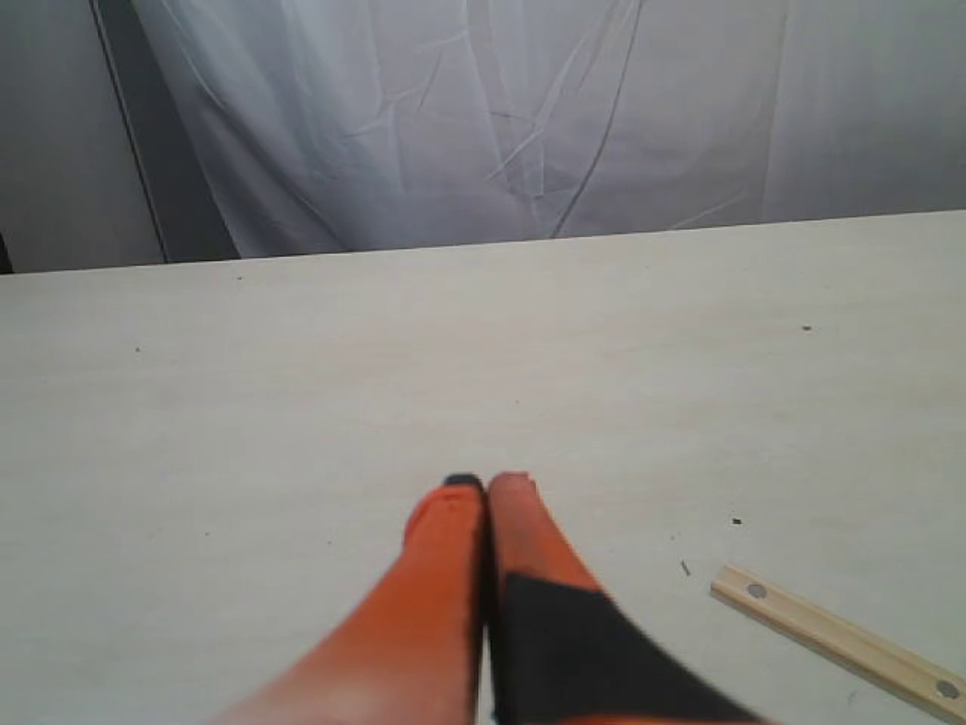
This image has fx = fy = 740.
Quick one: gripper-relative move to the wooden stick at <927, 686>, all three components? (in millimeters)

right: 174 mm / down: 163 mm / forward: 126 mm

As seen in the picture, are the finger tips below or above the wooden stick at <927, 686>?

above

